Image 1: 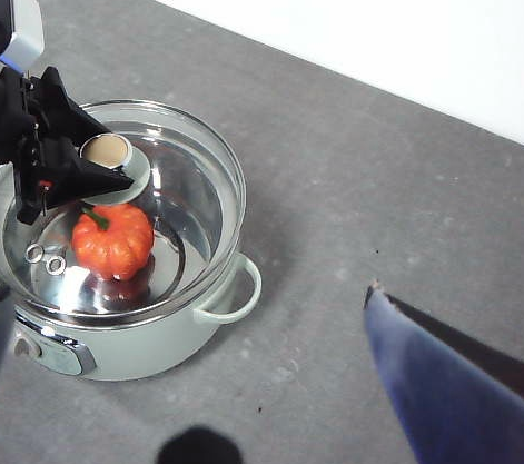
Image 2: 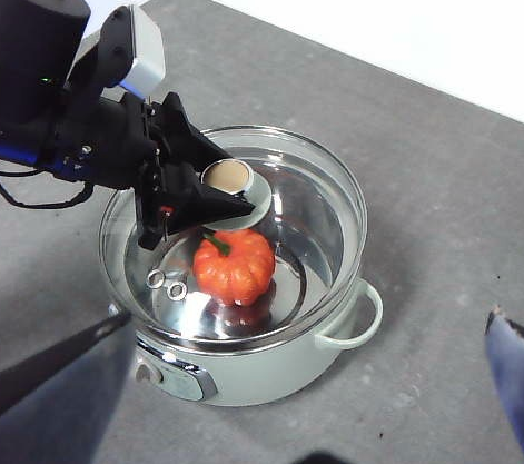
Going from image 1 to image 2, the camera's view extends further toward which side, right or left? left
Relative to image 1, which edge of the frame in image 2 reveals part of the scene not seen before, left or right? left
